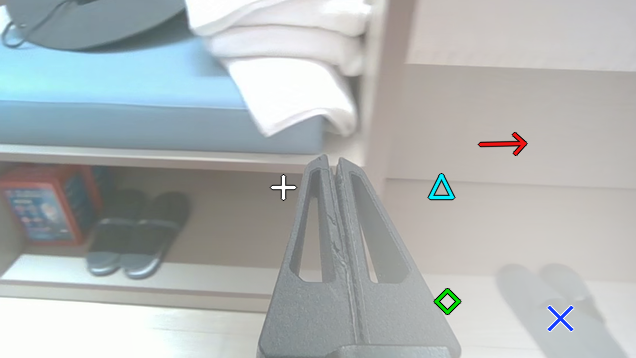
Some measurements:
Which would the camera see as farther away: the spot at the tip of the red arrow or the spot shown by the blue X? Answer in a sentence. The more distant is the spot at the tip of the red arrow.
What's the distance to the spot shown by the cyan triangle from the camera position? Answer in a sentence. I'd say 122.1 cm.
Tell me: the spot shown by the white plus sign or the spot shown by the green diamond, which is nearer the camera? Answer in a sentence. The spot shown by the green diamond is nearer.
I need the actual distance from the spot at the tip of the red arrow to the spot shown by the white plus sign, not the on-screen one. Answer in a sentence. I get 75.0 cm.
